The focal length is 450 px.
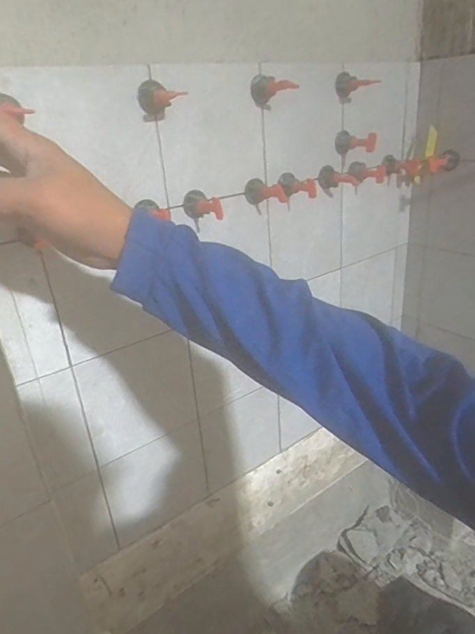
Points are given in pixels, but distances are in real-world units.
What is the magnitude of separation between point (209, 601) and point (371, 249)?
72.8 cm

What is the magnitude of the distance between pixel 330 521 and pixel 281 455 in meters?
0.324

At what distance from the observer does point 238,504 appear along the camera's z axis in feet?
2.467

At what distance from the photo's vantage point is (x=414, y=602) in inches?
27.74

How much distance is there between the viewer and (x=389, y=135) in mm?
734

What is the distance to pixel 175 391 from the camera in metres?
0.604

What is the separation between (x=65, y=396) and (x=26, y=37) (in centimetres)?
36.3

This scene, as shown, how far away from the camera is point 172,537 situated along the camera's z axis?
27.01 inches

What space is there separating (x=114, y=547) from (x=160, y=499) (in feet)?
0.281

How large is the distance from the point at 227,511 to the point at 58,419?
13.91 inches

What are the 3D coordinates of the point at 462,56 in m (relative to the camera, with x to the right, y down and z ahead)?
(0.347, -0.401, 0.688)

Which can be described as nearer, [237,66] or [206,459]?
[237,66]

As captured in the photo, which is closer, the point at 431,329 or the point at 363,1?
the point at 363,1

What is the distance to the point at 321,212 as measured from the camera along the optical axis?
681 mm

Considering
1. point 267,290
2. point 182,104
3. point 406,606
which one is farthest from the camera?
point 406,606

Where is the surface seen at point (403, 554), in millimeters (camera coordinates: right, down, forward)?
(361, 518, 973)

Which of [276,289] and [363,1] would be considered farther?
[363,1]

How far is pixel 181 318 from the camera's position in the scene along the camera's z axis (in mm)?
332

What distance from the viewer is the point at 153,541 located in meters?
0.666

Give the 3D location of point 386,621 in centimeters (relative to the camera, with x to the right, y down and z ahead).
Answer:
(23.9, 49.0, 71.8)

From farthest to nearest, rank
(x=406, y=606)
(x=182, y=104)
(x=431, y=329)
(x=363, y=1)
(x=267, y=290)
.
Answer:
(x=431, y=329) → (x=406, y=606) → (x=363, y=1) → (x=182, y=104) → (x=267, y=290)

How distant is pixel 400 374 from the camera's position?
310 millimetres

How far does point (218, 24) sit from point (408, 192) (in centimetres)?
44.4
